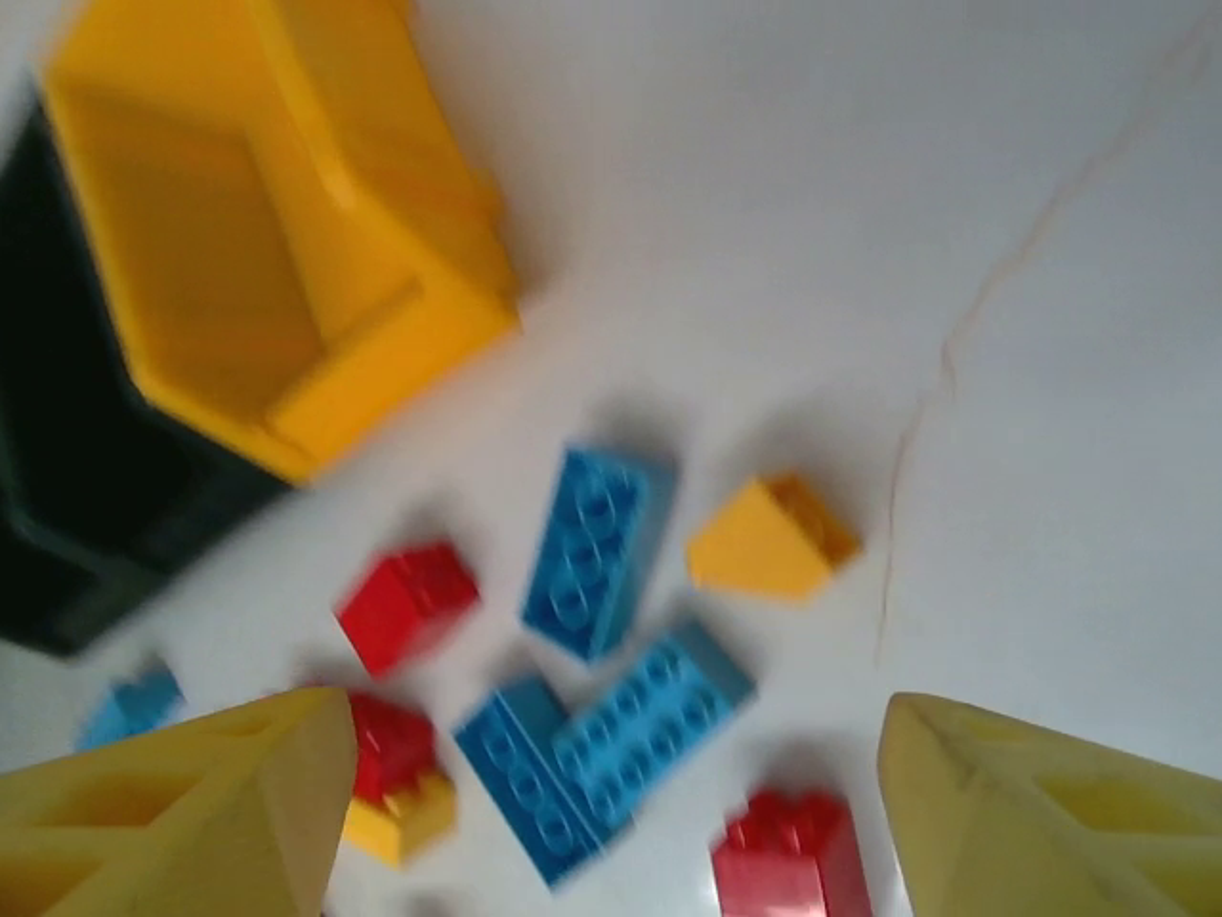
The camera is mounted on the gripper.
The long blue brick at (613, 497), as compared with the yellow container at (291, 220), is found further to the right in the image.
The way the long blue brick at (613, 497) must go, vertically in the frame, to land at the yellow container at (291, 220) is up.
